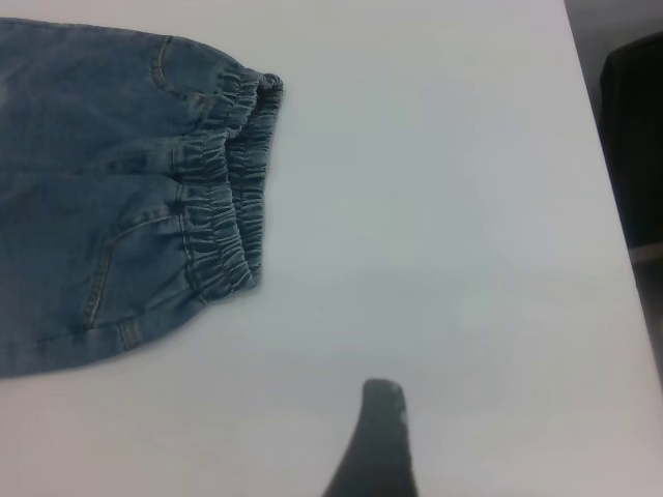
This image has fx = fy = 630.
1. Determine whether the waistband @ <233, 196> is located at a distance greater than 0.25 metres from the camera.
Yep
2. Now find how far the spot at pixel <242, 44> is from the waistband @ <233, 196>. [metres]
Approx. 0.184 metres
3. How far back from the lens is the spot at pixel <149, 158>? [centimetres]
Approx. 52.1 centimetres
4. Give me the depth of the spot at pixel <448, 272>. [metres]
Approx. 0.463 metres
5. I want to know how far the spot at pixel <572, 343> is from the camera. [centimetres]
Approx. 42.8 centimetres
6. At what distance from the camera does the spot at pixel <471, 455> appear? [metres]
Approx. 0.394 metres
